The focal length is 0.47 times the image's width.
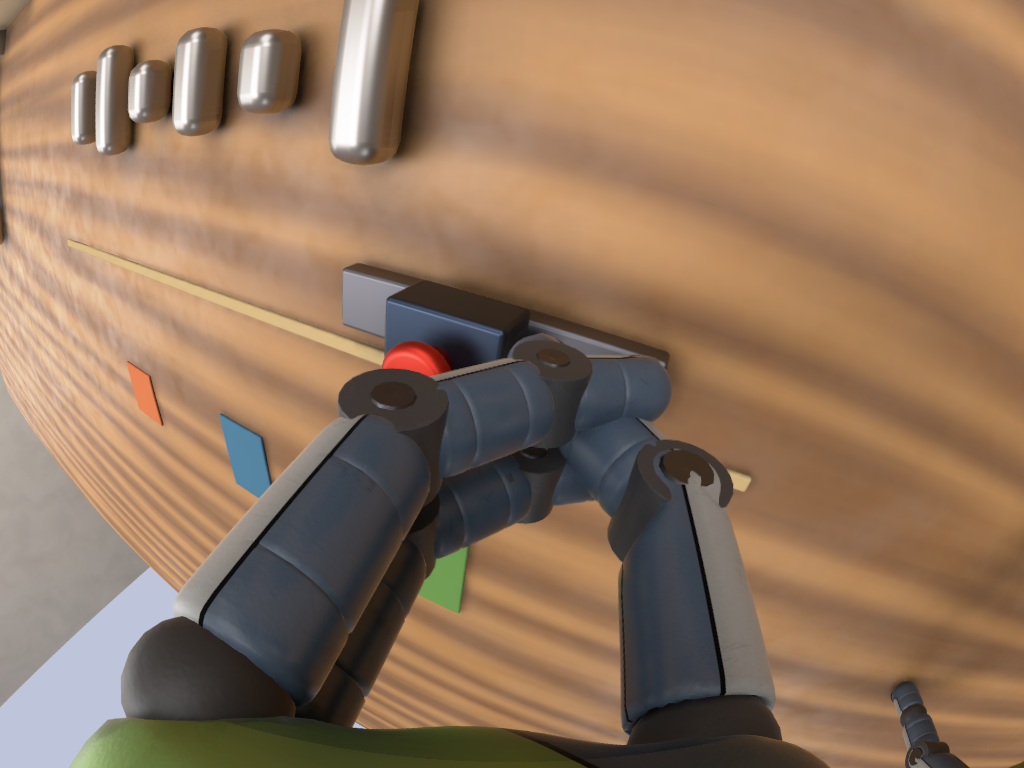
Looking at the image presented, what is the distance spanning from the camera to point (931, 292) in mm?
121

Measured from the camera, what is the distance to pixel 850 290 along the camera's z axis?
134mm

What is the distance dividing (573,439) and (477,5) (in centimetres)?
15.5

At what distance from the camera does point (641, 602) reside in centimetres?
6.4

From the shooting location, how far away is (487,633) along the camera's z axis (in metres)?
0.299

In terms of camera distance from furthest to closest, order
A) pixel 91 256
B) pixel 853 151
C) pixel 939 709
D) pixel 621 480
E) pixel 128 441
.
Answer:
pixel 128 441
pixel 91 256
pixel 939 709
pixel 853 151
pixel 621 480

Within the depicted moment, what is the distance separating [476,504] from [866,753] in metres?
0.427

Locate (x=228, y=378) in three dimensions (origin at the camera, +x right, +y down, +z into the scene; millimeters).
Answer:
(-191, -4, 286)

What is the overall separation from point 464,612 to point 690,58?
323mm

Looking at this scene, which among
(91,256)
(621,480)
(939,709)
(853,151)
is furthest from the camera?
(91,256)

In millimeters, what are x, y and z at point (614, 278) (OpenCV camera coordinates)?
(37, -38, 167)

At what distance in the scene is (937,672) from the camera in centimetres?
17.8

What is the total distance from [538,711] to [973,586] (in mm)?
329

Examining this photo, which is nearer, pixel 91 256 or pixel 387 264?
pixel 387 264

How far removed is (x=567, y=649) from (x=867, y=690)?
0.677 feet

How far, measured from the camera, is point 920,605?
0.168m

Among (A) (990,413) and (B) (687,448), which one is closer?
(B) (687,448)

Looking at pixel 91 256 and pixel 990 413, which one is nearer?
pixel 990 413

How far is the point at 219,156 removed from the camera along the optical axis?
0.209 m

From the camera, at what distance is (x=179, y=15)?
6.96 inches

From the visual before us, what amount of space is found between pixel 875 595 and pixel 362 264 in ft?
0.971

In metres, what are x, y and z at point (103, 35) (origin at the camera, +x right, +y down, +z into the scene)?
(-0.316, -0.269, 0.203)

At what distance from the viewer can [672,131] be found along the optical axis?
0.447 ft
